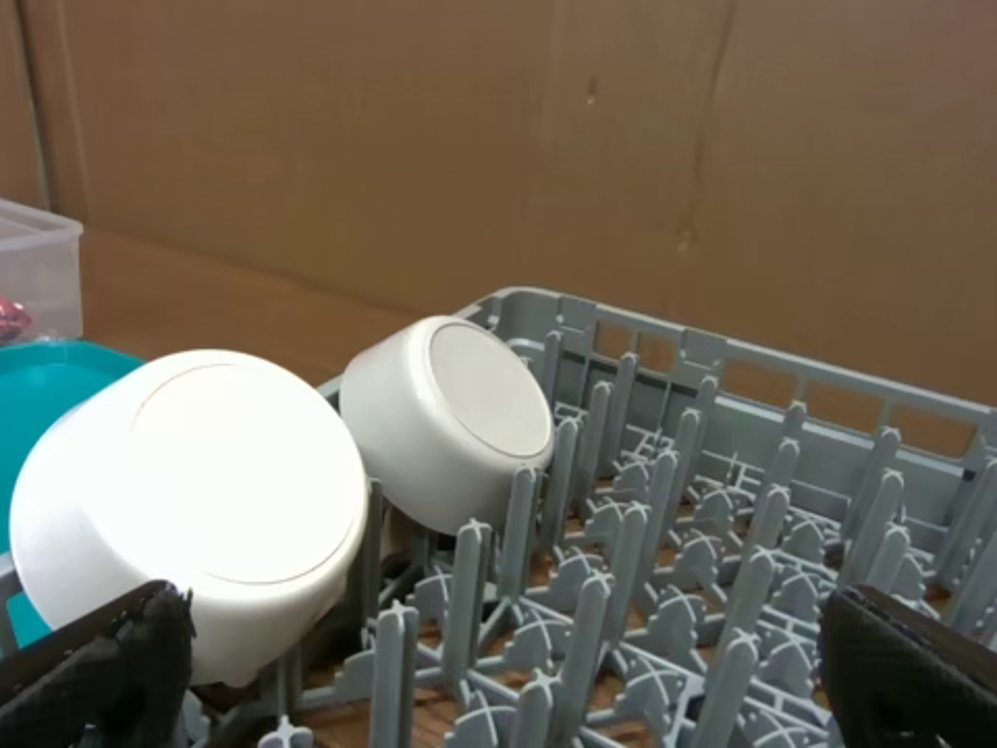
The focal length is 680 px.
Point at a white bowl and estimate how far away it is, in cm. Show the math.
Position in the image: (194, 481)
Edge pixels: (35, 445), (348, 569)
Span in the image = sqrt((348 - 35)**2 + (569 - 445)**2) = 337 px
Actual span ~ 11.0 cm
Distance = focal length * actual span / span in the image = 680 * 11.0 / 337 = 22.2 cm
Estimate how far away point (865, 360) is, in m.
0.54
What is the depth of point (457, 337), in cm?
34.0
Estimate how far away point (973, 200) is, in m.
0.47
